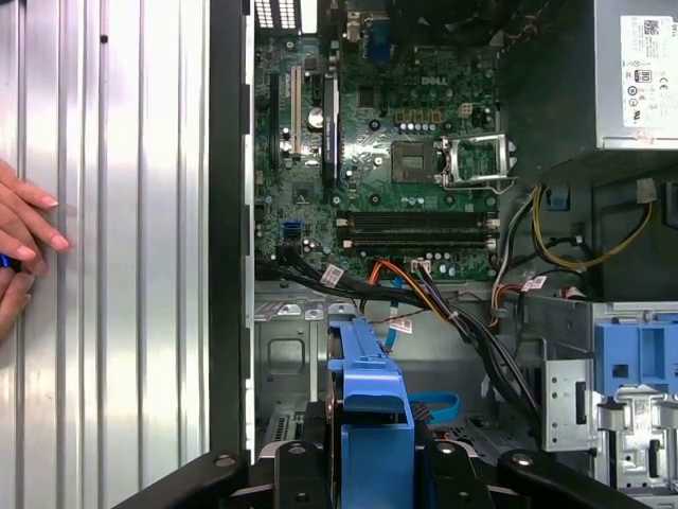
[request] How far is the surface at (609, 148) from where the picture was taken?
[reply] 288 millimeters
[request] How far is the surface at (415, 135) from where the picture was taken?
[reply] 425 millimeters
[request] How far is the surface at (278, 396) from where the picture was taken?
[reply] 425 millimeters
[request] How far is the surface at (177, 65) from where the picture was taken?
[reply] 435 millimeters
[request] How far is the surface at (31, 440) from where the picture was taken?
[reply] 417 millimeters
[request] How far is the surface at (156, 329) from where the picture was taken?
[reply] 426 millimeters
